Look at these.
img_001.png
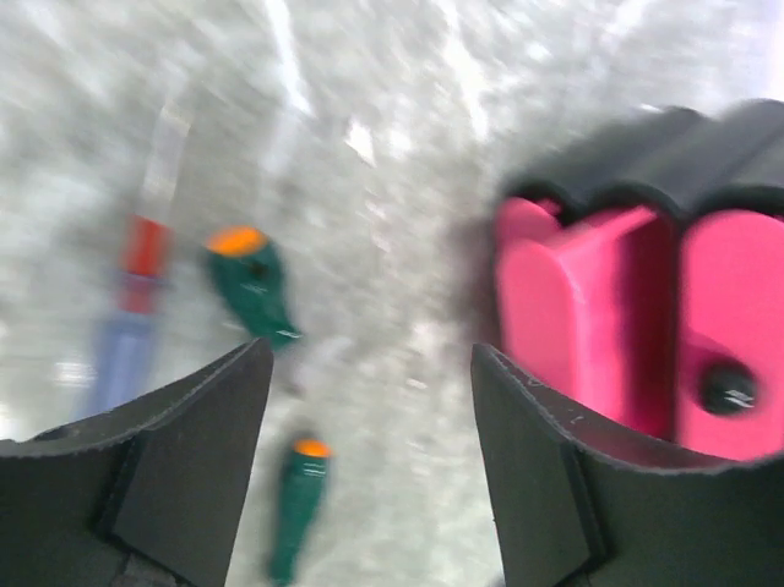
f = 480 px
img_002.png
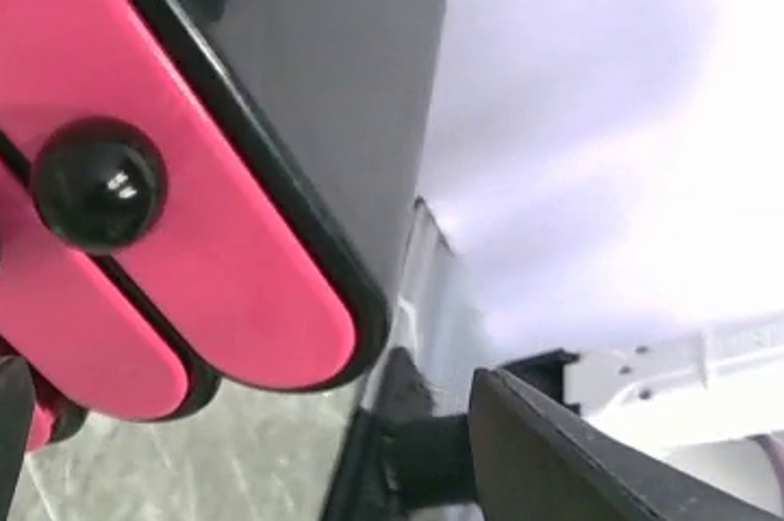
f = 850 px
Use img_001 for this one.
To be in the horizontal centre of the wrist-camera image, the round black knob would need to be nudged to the left.
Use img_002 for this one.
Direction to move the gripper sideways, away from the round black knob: right.
